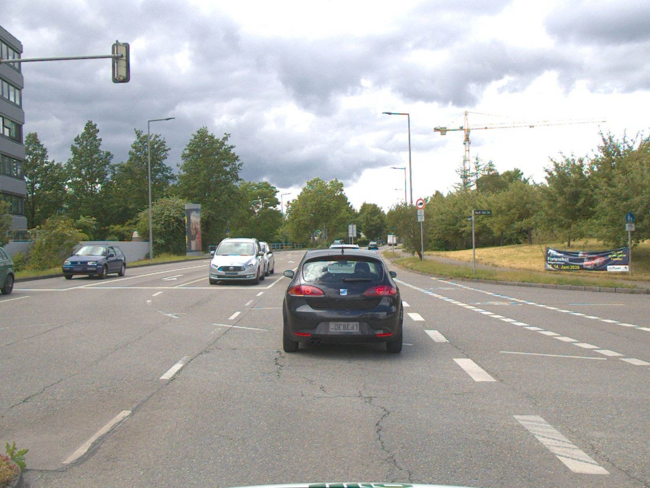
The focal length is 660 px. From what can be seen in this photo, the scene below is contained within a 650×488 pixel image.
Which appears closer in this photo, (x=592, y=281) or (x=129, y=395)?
(x=129, y=395)

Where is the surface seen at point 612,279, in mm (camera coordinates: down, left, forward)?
(1240, -10592, 24117)

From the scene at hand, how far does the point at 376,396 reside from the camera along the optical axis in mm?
6839

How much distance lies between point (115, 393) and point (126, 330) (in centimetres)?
540

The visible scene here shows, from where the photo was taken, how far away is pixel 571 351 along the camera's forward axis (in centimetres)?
985

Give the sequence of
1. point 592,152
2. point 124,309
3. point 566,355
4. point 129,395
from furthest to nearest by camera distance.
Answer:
1. point 592,152
2. point 124,309
3. point 566,355
4. point 129,395

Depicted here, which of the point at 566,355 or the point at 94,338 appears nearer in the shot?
the point at 566,355

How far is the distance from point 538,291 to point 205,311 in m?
12.6

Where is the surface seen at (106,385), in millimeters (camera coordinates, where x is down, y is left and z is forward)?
(1507, 2441, 7339)

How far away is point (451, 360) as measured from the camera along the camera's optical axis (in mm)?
8966

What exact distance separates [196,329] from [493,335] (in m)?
5.33

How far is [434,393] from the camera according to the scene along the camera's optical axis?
7054 mm

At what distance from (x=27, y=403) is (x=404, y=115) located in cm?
4259

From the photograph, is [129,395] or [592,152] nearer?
[129,395]

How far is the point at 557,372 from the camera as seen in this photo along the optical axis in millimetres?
8060

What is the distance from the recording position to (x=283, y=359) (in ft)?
29.4

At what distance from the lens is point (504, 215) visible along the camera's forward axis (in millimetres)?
52414

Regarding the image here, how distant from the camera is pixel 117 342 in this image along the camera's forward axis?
10.8m

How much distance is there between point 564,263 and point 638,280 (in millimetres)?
3539

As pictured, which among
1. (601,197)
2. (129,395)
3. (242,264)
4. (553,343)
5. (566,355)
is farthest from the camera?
(601,197)

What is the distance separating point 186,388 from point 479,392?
10.3 feet

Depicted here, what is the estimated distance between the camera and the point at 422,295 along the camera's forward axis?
66.4 ft

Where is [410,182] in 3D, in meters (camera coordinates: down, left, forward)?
(-4.21, -6.14, 46.99)
